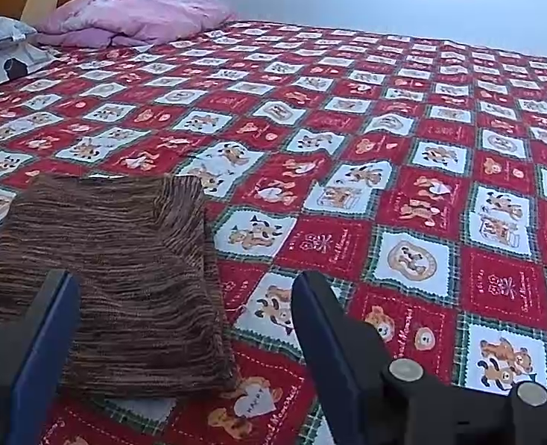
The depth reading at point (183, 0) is 56.4 in.
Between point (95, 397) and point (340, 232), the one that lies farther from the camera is point (340, 232).
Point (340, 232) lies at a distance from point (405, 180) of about 5.8 in.
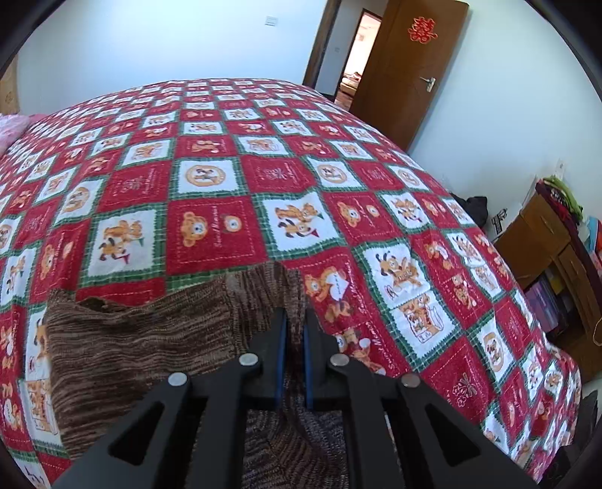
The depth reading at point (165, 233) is 7.2 in.
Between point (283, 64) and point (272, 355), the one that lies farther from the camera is point (283, 64).
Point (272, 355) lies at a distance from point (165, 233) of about 6.2 in.
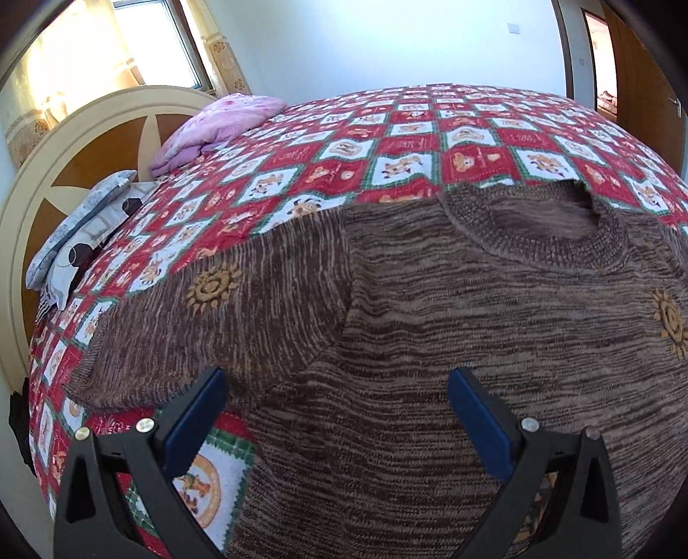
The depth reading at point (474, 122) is 13.4 in.
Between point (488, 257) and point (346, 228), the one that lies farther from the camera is point (346, 228).
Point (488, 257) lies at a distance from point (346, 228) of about 4.5 in.
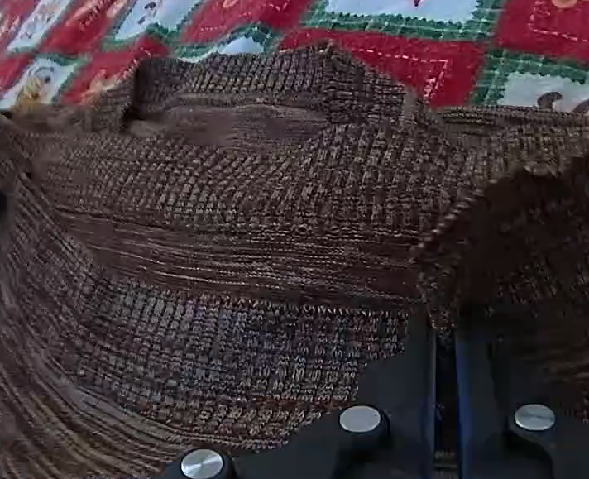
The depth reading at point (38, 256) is 8.3 in.
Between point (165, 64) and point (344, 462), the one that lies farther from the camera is point (165, 64).
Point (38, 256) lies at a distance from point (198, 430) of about 4.5 in.
